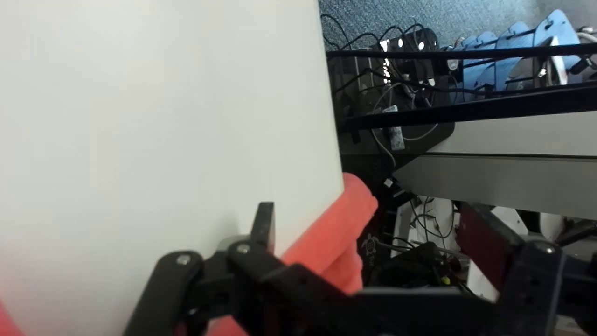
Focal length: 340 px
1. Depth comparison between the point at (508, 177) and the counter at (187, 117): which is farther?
point at (508, 177)
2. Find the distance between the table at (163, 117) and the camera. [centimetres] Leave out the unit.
16.9
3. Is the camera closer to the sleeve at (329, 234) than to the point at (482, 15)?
yes
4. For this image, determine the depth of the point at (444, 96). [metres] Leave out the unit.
0.782
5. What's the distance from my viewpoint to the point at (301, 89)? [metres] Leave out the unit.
0.210
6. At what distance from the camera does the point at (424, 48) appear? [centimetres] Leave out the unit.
75.5
